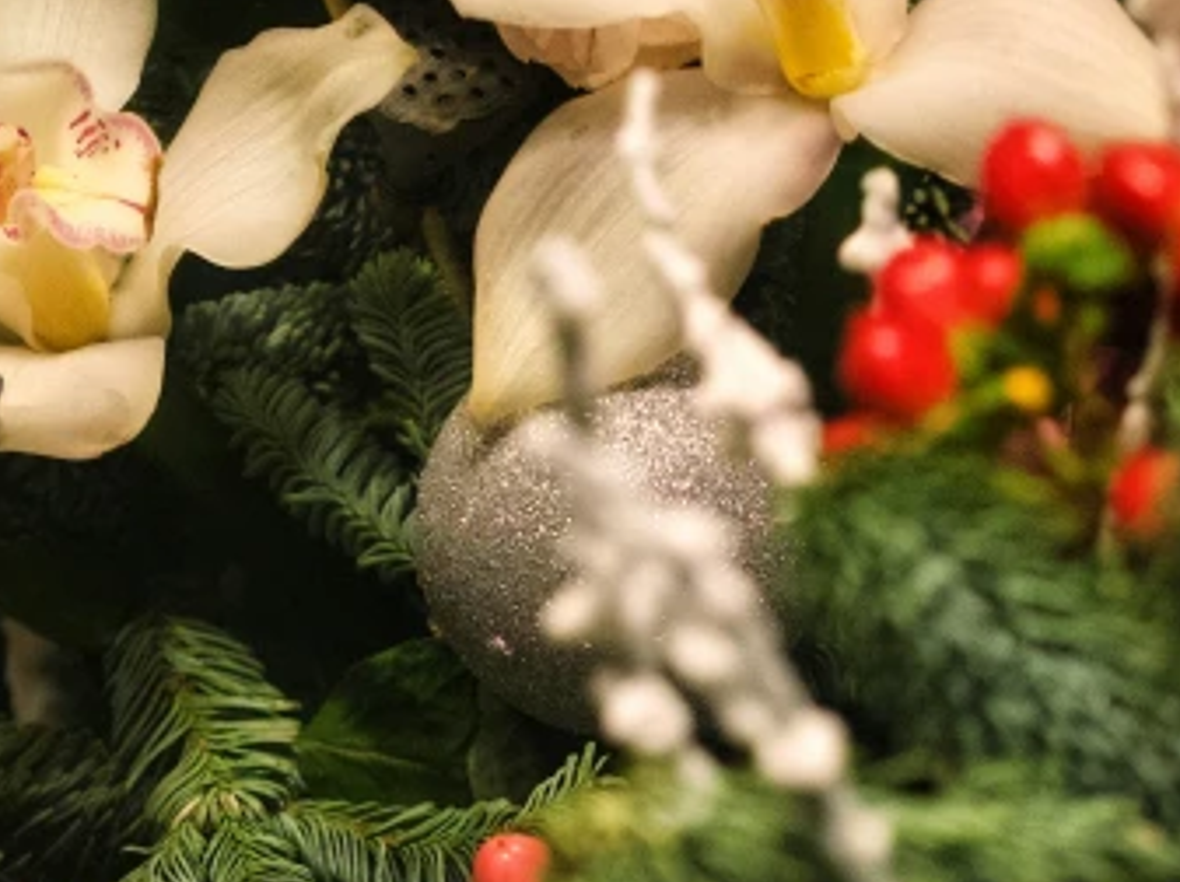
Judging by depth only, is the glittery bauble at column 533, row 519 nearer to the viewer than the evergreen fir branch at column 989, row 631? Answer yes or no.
No.
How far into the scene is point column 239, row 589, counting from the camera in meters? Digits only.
0.730
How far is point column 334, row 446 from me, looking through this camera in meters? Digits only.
0.699
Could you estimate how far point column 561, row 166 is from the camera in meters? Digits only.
0.637
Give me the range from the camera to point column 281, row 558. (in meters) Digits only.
0.727
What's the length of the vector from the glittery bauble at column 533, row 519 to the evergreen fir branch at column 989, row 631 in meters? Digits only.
0.148
